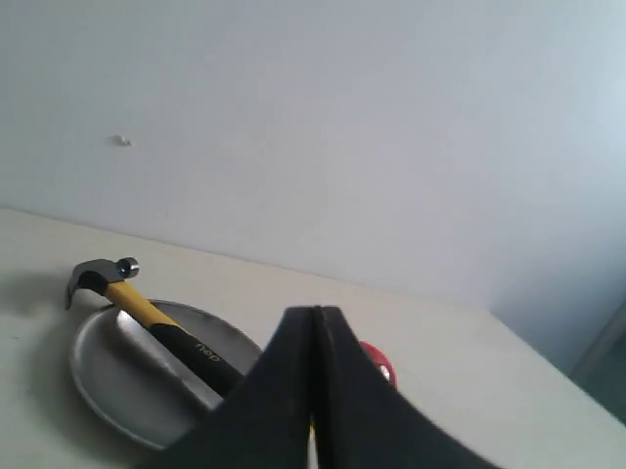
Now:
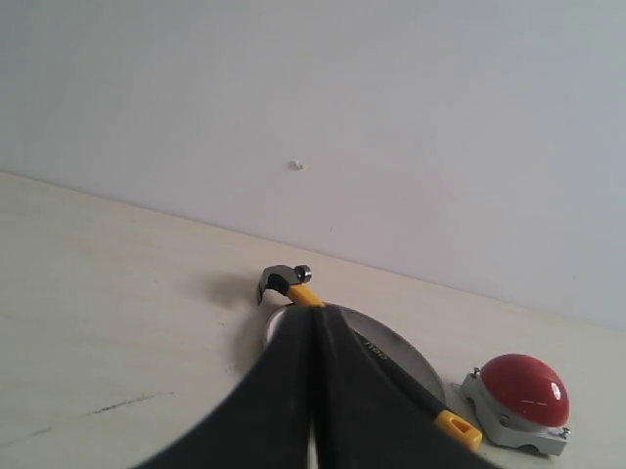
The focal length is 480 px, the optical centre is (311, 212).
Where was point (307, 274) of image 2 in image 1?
[134, 267]
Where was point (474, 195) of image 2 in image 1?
[318, 180]
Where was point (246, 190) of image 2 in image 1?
[60, 169]
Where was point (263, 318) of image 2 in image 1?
[73, 325]
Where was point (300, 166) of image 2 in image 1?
[127, 142]
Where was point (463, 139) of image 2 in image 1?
[307, 123]
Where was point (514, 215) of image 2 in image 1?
[355, 200]
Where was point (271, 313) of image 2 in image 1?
[84, 318]
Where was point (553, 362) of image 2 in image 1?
[385, 339]
